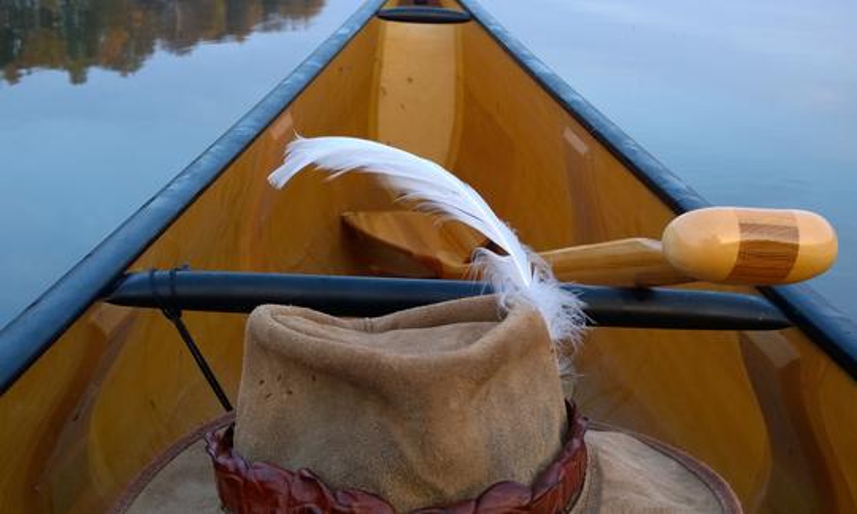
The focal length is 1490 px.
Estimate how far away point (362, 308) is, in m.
1.290
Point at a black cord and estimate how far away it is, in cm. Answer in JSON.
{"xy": [186, 335], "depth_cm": 132.2}
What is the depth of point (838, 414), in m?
1.386
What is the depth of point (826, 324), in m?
1.404
